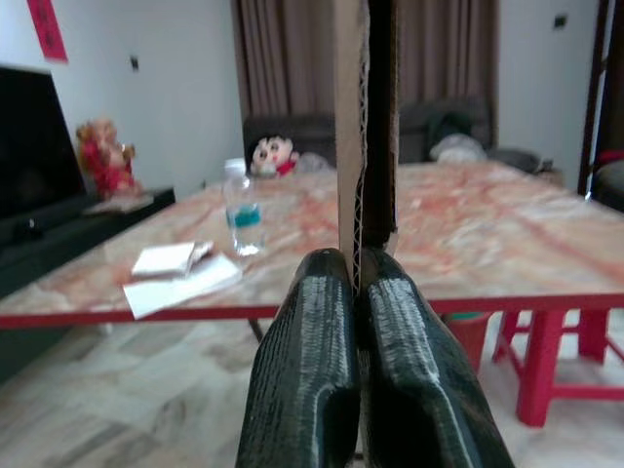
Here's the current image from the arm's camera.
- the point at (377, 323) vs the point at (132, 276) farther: point at (132, 276)
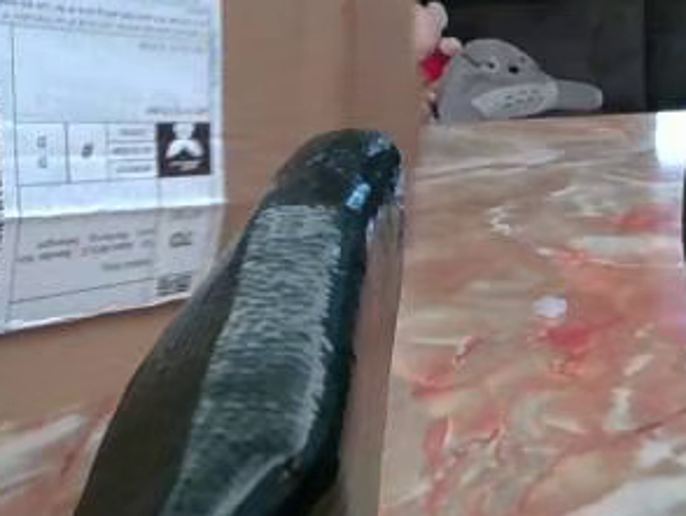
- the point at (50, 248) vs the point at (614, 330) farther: point at (614, 330)
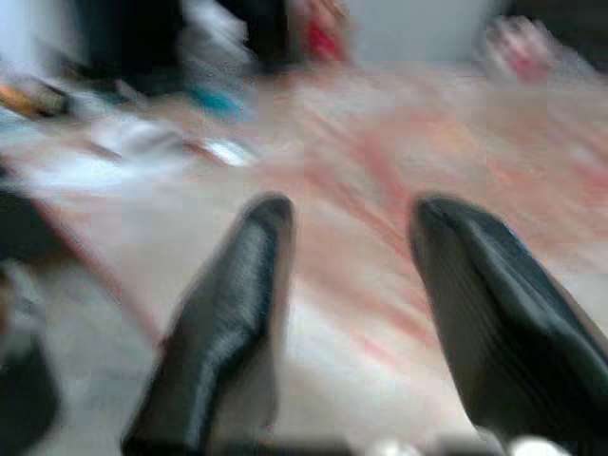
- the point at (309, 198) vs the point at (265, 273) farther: point at (309, 198)
